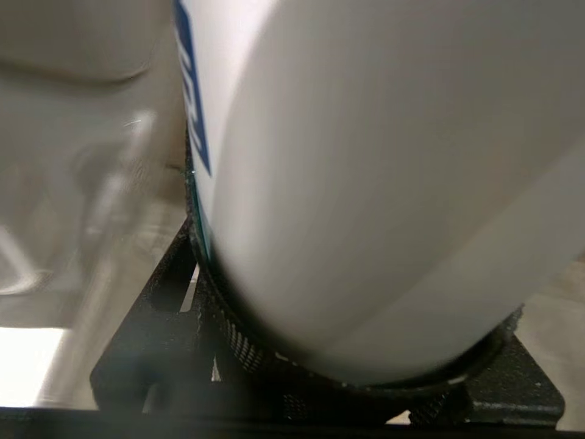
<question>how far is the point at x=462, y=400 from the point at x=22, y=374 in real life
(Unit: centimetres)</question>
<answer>11.9</answer>
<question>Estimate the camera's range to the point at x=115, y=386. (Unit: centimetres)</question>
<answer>6.5</answer>
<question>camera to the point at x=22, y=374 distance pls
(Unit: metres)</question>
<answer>0.112</answer>
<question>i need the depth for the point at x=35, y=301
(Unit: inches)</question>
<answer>4.7</answer>
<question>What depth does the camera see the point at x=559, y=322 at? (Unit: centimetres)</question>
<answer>59.6</answer>
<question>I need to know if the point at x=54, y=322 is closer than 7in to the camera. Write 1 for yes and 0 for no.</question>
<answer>1</answer>
